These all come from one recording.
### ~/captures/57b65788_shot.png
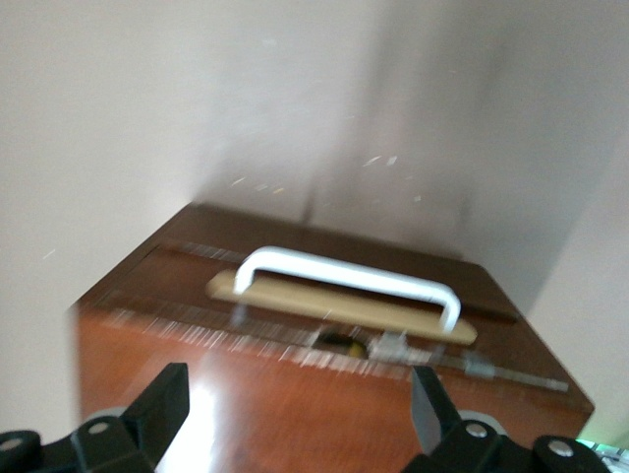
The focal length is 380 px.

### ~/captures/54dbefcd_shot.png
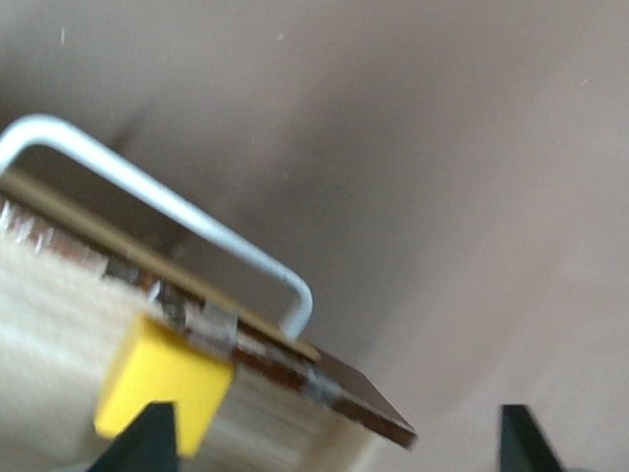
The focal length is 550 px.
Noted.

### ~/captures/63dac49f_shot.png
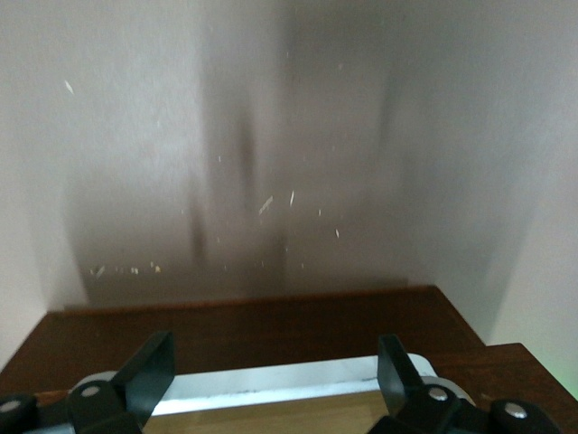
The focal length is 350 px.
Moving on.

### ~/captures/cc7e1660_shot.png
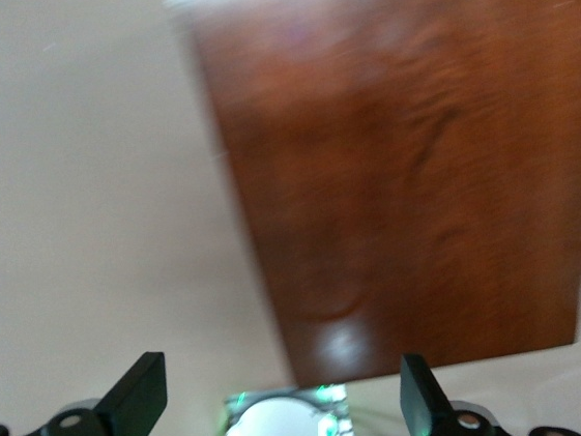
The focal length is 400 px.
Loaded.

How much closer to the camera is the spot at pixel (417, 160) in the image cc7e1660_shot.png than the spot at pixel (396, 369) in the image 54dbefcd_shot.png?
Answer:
237 mm
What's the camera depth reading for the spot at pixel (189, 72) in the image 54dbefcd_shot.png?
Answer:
400 mm
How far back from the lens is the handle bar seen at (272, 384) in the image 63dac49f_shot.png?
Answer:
176 mm
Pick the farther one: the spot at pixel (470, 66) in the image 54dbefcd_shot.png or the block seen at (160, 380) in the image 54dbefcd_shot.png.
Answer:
the spot at pixel (470, 66) in the image 54dbefcd_shot.png
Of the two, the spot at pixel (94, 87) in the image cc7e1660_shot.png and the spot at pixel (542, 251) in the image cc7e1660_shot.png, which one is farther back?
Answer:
the spot at pixel (94, 87) in the image cc7e1660_shot.png
